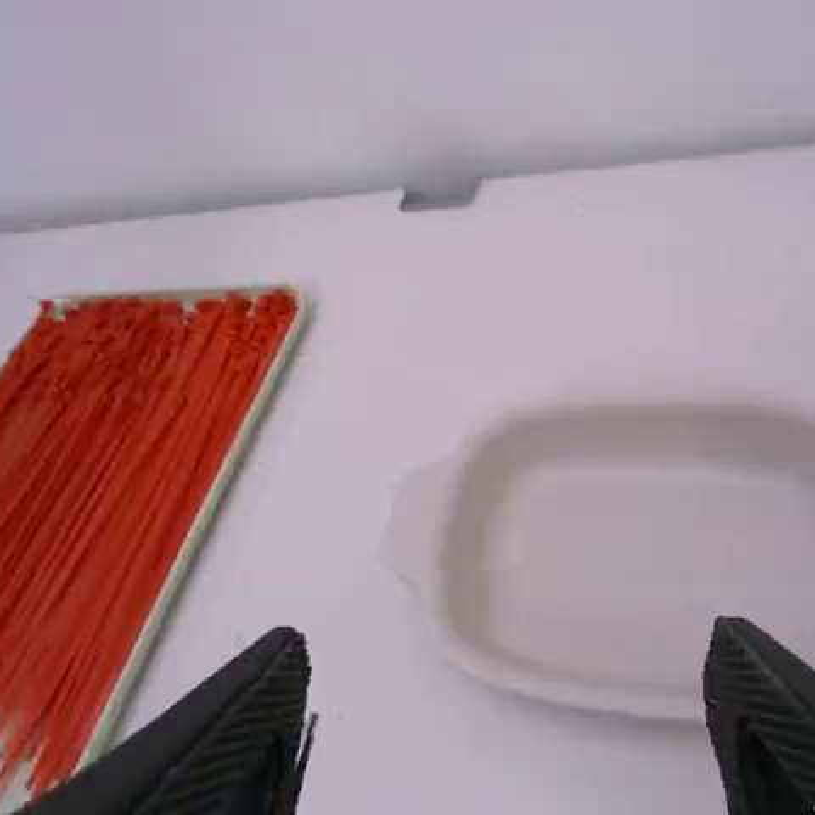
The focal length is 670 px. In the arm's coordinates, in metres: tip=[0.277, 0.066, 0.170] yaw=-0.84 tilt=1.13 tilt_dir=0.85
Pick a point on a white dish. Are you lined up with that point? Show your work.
White dish: at (673, 552)
Going straight down, the gripper lands: below the picture
Error right in the picture ≈ 0.028 m
Error up in the picture ≈ 0.113 m
Picture right, in the arm's axes = (cos(yaw), sin(yaw)) = (cos(-0.84), sin(-0.84)) = (0.667, -0.745)
Picture up, in the arm's axes = (-sin(yaw), cos(yaw)) = (0.745, 0.667)
Move = error right × picture right + error up × picture up = 0.028 × (0.667, -0.745) + 0.113 × (0.745, 0.667) = (0.103, 0.055) m
New position = tip + move = (0.277, 0.066) + (0.103, 0.055) = (0.380, 0.121) m
Length of the move = √(0.103² + 0.055²) = 0.117 m
Lined up (within 0.02 m)? 0.117 ≥ 0.02, so no
